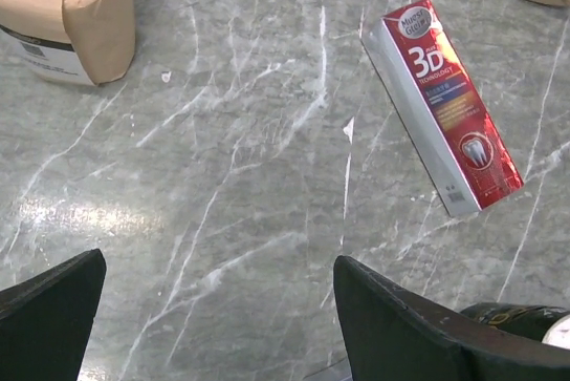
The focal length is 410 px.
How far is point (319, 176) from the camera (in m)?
0.378
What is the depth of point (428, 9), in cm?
37.6
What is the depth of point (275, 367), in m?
0.352
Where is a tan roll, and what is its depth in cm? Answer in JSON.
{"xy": [57, 13], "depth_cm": 24.2}
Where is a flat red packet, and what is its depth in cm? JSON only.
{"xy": [444, 107], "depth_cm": 36.7}
